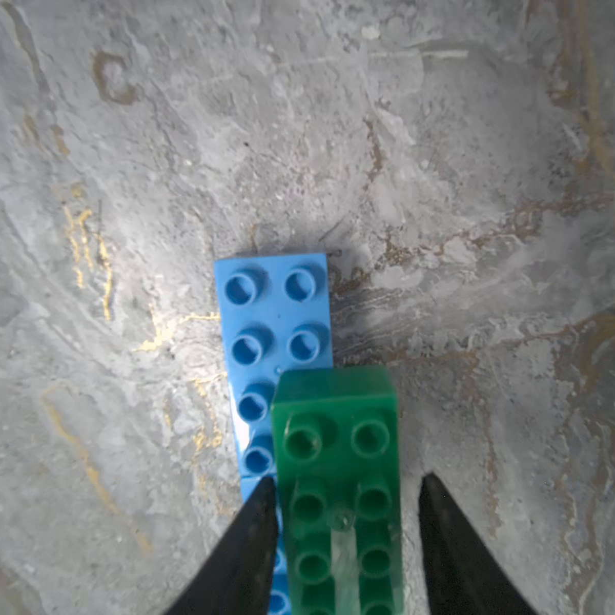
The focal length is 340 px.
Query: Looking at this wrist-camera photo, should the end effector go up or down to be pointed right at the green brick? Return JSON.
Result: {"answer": "up"}
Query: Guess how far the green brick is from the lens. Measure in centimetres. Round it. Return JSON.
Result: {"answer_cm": 8}
